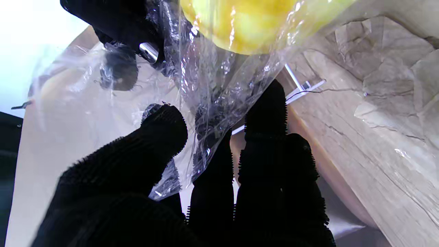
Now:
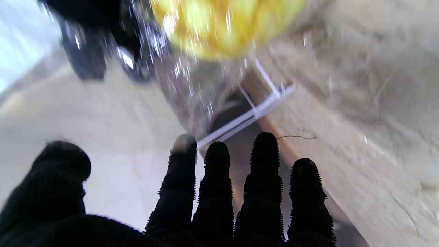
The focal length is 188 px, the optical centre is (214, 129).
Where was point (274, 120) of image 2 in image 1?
[299, 111]
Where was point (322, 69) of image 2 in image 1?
[356, 68]
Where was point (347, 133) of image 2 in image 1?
[380, 140]
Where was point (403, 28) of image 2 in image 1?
out of view
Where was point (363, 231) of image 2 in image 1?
[389, 236]
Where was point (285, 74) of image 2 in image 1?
[313, 67]
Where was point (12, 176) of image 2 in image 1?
[52, 156]
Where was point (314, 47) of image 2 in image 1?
[348, 43]
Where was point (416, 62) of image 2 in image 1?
out of view
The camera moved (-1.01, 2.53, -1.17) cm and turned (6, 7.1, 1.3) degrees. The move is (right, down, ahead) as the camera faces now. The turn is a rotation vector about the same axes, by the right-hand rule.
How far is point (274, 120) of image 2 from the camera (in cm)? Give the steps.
Same point in image 1: (299, 111)
Lens distortion: small
Corrected for the turn = (299, 111) rotated by (-6, -7.1, -1.3) degrees = (272, 130)
Disparity in y = 130 - 120 = 10 px
Pixels from centre = 130 - 129 = 1 px
Depth = (focal length × move down - pixels from centre × move ahead) / disparity = (188 × 2.53 - 1 × (-1.17)) / 10 = (475.64 - (-1.17)) / 10 = 476.81 / 10 = 47.7 cm
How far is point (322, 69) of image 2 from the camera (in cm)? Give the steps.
Same point in image 1: (356, 68)
Lens distortion: small
Corrected for the turn = (356, 68) rotated by (-6, -7.1, -1.3) degrees = (318, 90)
Disparity in y = 90 - 69 = 21 px
Pixels from centre = 90 - 129 = -39 px
Depth = (focal length × move down - pixels from centre × move ahead) / disparity = (188 × 2.53 - (-39) × (-1.17)) / 21 = (475.64 - 45.63) / 21 = 430.01 / 21 = 20.5 cm
